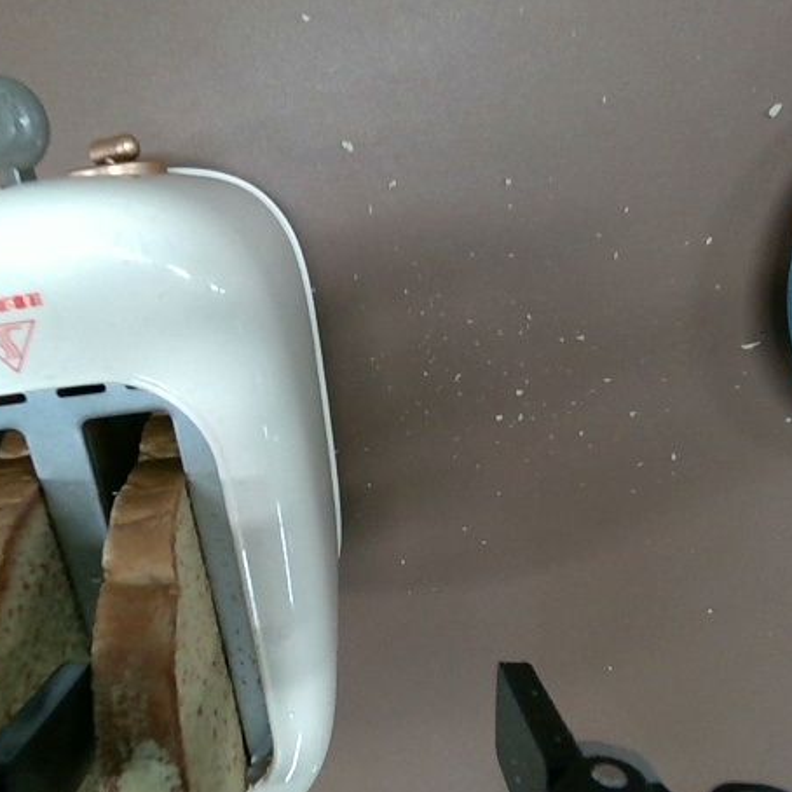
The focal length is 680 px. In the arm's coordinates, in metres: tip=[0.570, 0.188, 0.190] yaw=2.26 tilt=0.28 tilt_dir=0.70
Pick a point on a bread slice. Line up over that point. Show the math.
Bread slice: pixel (168, 723)
Going straight down, the gripper lands at: (307, 574)
Gap right in the image: about -0.027 m
Gap up in the image: about 0.007 m (measured in the arm's xy plane; from this camera angle, the point appears below the landing spot)
Image right, in the arm's axes = (cos(yaw), sin(yaw)) = (cos(2.26), sin(2.26)) = (-0.636, 0.772)
Image up, in the arm's axes = (-sin(yaw), cos(yaw)) = (-0.772, -0.636)
Move = gap right * image right + gap up * image up = -0.027 * (-0.636, 0.772) + 0.007 * (-0.772, -0.636) = (0.012, -0.025) m
Target = tip + move = (0.570, 0.188) + (0.012, -0.025) = (0.582, 0.163) m
Length of the move = sqrt(0.012^2 + (-0.025)^2) = 0.028 m
Lined up to begin with (within 0.02 m)? 0.028 >= 0.02, so no
